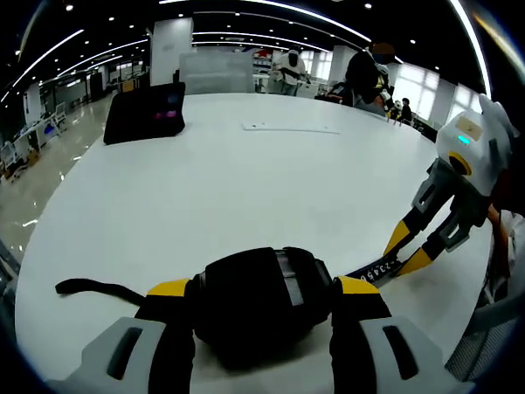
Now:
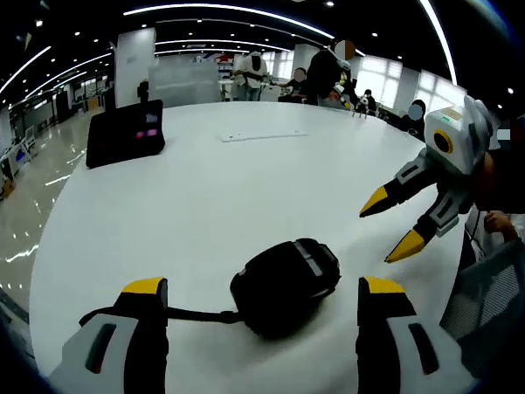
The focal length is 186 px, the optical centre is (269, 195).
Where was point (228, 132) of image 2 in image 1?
[252, 121]
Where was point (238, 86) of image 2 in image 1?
[274, 82]
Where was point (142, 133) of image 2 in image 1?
[162, 114]
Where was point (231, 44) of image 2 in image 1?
[270, 40]
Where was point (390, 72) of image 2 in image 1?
[428, 83]
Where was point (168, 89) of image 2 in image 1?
[200, 78]
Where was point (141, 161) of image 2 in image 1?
[157, 141]
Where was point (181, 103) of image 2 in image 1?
[211, 91]
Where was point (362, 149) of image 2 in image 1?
[392, 155]
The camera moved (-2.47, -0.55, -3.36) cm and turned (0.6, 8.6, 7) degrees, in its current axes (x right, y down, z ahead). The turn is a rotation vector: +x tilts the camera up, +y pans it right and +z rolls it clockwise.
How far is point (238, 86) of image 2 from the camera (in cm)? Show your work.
Same point in image 1: (274, 82)
Lens distortion: too large to triangulate
Depth by eye ≈ 259.8 cm
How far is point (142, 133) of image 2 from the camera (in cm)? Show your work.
Same point in image 1: (162, 114)
Lens distortion: too large to triangulate
Depth by eye ≈ 35.6 cm
